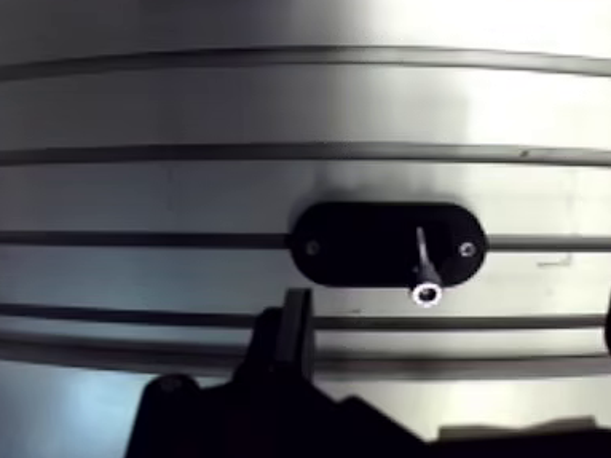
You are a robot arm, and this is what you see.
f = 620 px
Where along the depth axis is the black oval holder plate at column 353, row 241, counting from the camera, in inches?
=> 12.6 in
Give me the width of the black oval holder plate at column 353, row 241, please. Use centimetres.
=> 4.5 cm
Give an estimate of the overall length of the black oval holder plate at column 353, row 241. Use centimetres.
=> 10.4 cm
